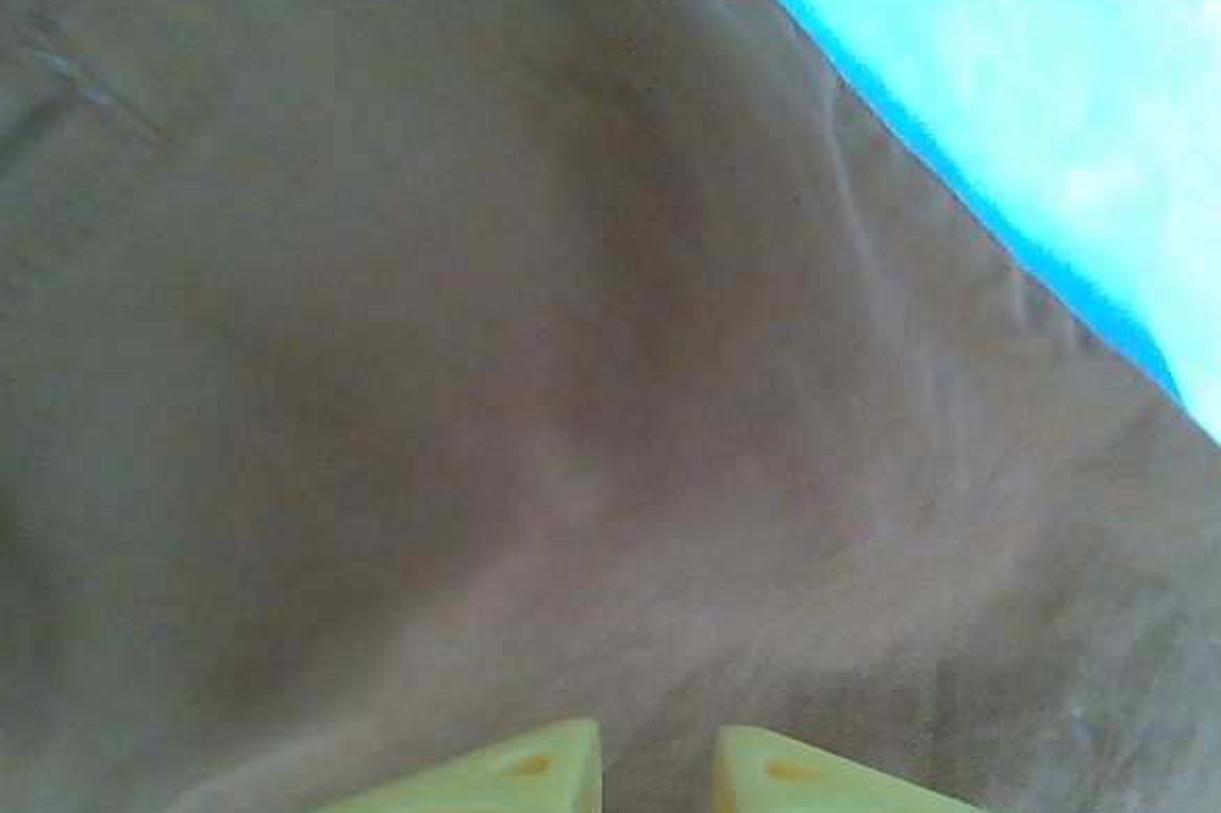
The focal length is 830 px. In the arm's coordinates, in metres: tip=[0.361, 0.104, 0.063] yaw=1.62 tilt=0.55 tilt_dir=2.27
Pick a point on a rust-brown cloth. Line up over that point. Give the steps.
Rust-brown cloth: pixel (523, 373)
Going straight down, the gripper lands at: (531, 630)
Offset right in the picture ≈ 0.000 m
Offset up in the picture ≈ 0.043 m
Picture right, in the arm's axes = (cos(yaw), sin(yaw)) = (cos(1.62), sin(1.62)) = (-0.049, 0.999)
Picture up, in the arm's axes = (-sin(yaw), cos(yaw)) = (-0.999, -0.049)
Move = offset right × picture right + offset up × picture up = 0.000 × (-0.049, 0.999) + 0.043 × (-0.999, -0.049) = (-0.043, -0.002) m
New position = tip + move = (0.361, 0.104) + (-0.043, -0.002) = (0.318, 0.102) m
Distance to move = √((-0.043)² + (-0.002)²) = 0.043 m
Lined up to begin with (within 0.02 m)? 0.043 ≥ 0.02, so no
